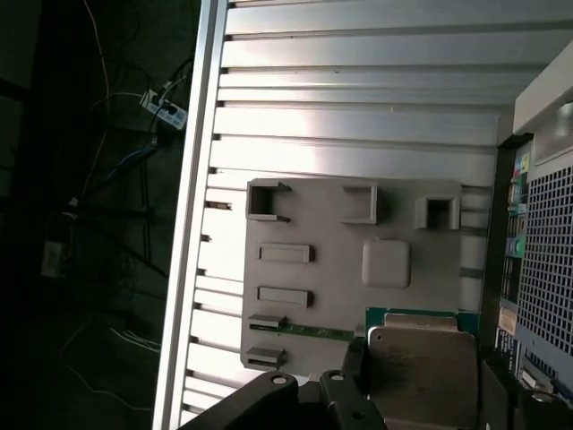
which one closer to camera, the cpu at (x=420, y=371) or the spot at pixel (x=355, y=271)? The cpu at (x=420, y=371)
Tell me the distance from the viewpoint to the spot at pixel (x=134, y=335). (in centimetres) 131.6 centimeters
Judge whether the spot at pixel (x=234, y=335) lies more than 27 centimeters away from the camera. Yep
